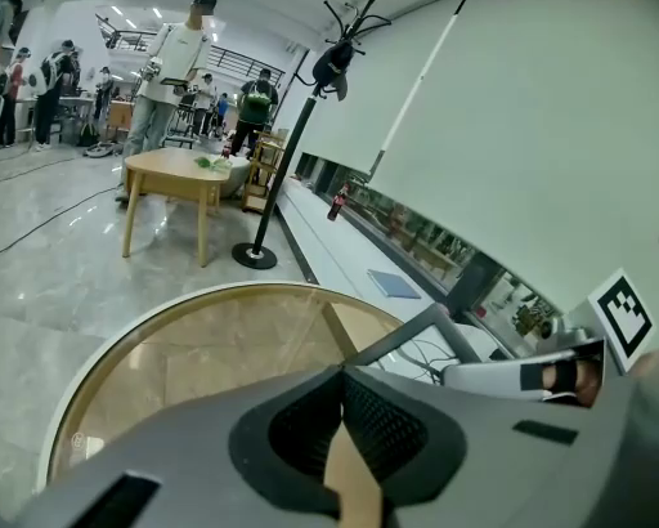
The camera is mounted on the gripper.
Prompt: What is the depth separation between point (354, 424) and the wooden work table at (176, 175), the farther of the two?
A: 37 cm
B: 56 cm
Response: B

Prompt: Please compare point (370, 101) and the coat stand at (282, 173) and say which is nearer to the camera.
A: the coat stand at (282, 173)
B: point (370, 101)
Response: A

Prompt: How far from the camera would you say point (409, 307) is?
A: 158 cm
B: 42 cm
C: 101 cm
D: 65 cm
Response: D

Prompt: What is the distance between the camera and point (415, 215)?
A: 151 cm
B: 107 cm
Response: B

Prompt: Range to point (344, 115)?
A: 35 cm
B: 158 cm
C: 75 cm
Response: B

